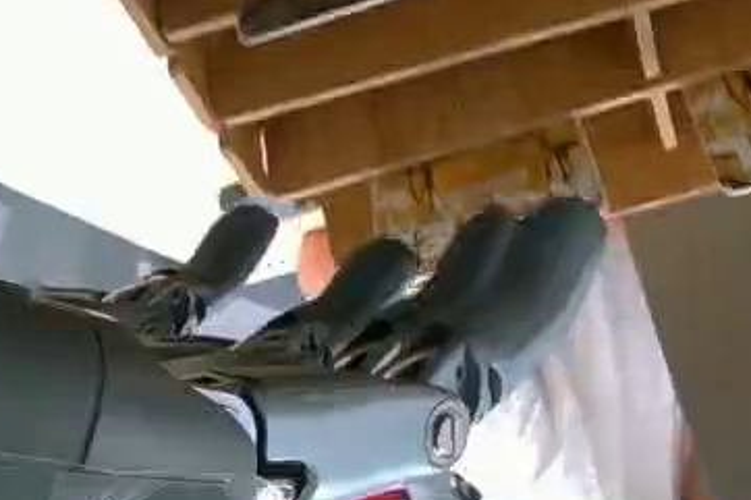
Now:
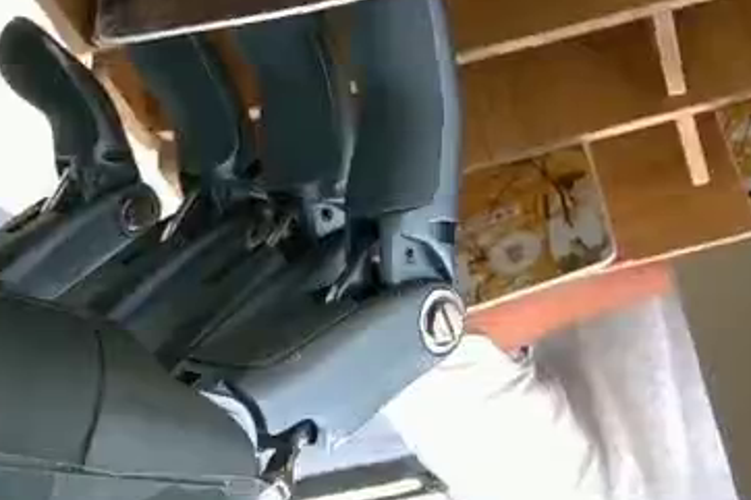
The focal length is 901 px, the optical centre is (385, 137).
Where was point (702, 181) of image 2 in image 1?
[671, 146]
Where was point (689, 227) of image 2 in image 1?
[664, 182]
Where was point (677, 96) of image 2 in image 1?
[652, 77]
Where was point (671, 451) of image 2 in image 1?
[620, 391]
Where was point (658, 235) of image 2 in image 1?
[640, 188]
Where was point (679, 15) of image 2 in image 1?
[654, 14]
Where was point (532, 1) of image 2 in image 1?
[539, 7]
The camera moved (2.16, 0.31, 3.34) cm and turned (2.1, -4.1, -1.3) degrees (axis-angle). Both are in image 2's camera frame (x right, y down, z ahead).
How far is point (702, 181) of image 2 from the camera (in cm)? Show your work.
Same point in image 1: (671, 146)
Lens distortion: small
Without the rotation = (671, 146) rotated by (-2.1, 4.1, 1.3) degrees = (743, 187)
Shift in x = 743 − 702 = 41 px
Pixels from centre = 743 − 385 = 358 px
Depth = (focal length × move right − pixels from centre × move ahead) / shift = (901 × 2.16 − 358 × 3.34) / 41 = (1946.16 − 1195.72) / 41 = 750.44 / 41 = 18.3 cm
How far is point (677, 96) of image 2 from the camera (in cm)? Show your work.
Same point in image 1: (652, 77)
Lens distortion: small
Without the rotation = (652, 77) rotated by (-2.1, 4.1, 1.3) degrees = (724, 116)
Shift in x = 724 − 677 = 47 px
Pixels from centre = 724 − 385 = 339 px
Depth = (focal length × move right − pixels from centre × move ahead) / shift = (901 × 2.16 − 339 × 3.34) / 47 = (1946.16 − 1132.26) / 47 = 813.9 / 47 = 17.3 cm
